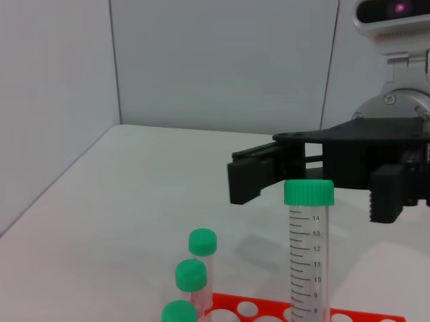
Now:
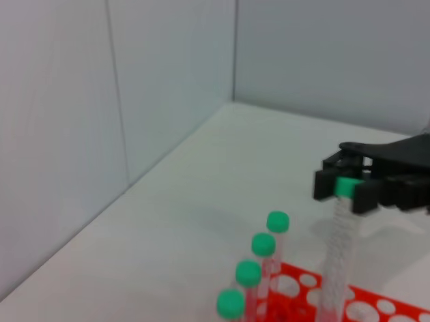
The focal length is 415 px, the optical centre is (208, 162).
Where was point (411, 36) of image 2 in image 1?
[294, 38]
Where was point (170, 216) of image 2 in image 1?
[61, 265]
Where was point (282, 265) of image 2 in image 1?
[214, 296]
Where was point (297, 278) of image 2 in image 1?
[234, 310]
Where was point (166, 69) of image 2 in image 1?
[34, 86]
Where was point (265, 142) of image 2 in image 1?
[165, 163]
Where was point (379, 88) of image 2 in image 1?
[271, 94]
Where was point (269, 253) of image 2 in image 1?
[202, 284]
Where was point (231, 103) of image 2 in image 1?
[119, 127]
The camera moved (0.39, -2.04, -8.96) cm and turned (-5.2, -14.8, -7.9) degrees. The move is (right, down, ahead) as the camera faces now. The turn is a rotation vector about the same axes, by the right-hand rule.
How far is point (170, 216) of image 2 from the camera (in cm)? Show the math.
Match in image 1: (61, 265)
Lens distortion: small
With the camera's turn undone = (61, 265) rotated by (5.2, 14.8, 7.9) degrees = (166, 209)
Disparity in y = 209 - 216 = -7 px, too small to triangulate
Estimated depth ≈ 57.5 cm
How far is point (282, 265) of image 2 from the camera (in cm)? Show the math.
Match in image 1: (214, 296)
Lens distortion: small
With the camera's turn undone = (214, 296) rotated by (5.2, 14.8, 7.9) degrees = (306, 266)
Disparity in x = 306 - 282 = 24 px
Pixels from centre = 306 - 208 = 98 px
Depth = (focal length · move right - pixels from centre · move ahead) / disparity = (415 · 0.39 - 98 · (-8.96)) / 24 = (161.85 - (-878.08)) / 24 = 1039.93 / 24 = 43.3 cm
